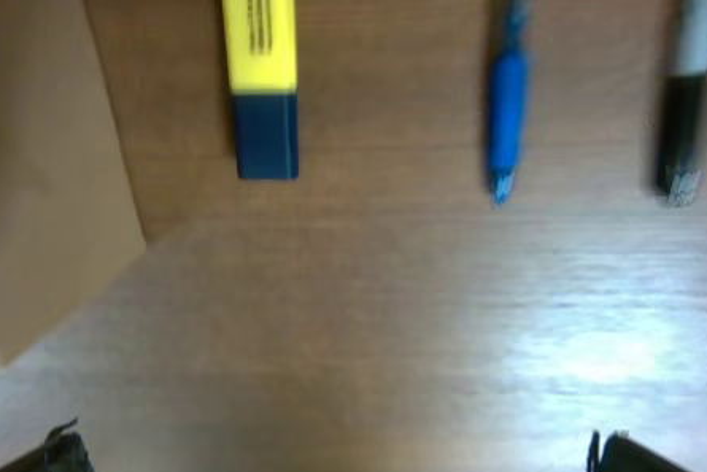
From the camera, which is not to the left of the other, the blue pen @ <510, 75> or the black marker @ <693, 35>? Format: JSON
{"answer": "the black marker"}
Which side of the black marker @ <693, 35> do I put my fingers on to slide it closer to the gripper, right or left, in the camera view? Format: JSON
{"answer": "right"}
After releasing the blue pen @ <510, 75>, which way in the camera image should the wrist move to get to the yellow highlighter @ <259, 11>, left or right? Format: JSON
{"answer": "left"}
